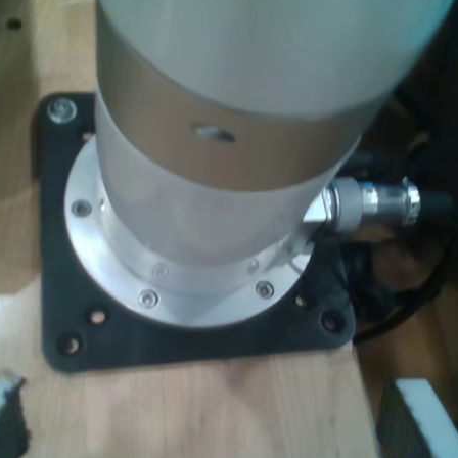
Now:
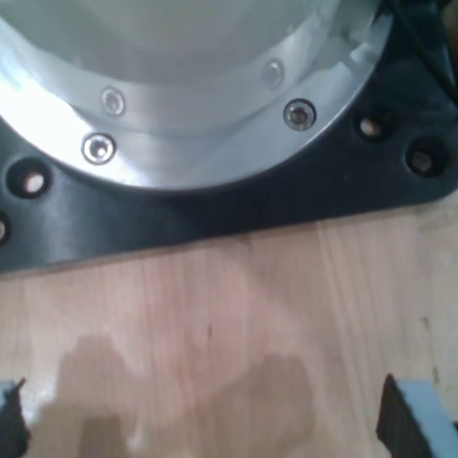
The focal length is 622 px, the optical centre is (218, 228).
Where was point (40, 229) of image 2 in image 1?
[101, 346]
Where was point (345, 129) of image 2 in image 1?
[288, 301]
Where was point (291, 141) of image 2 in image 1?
[259, 304]
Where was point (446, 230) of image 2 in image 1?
[343, 366]
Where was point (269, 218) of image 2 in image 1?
[242, 350]
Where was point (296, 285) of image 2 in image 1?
[256, 394]
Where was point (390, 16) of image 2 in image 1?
[313, 242]
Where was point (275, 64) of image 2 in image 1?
[254, 262]
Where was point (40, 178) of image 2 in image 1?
[103, 314]
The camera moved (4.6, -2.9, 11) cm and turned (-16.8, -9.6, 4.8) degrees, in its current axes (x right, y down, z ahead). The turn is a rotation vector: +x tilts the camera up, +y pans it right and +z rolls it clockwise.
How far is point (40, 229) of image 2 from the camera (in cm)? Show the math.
Match in image 1: (101, 346)
Lens distortion: small
With the camera's turn undone = (101, 346) rotated by (16.8, 9.6, -4.8) degrees = (210, 166)
Parallax in x = 210 - 40 = 170 px
Pixels from centre = 210 - 218 = -8 px
Depth = (focal length * move right - pixels from centre * move ahead) / parallax = (622 * 4.6 - (-8) * 11) / 170 = (2861.2 - (-88)) / 170 = 2949.2 / 170 = 17.3 cm
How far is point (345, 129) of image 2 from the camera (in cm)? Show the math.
Match in image 1: (288, 301)
Lens distortion: small
With the camera's turn undone = (288, 301) rotated by (16.8, 9.6, -4.8) degrees = (397, 105)
Parallax in x = 397 - 345 = 52 px
Pixels from centre = 397 - 218 = 179 px
Depth = (focal length * move right - pixels from centre * move ahead) / parallax = (622 * 4.6 - 179 * 11) / 52 = (2861.2 - 1969) / 52 = 892.2 / 52 = 17.2 cm
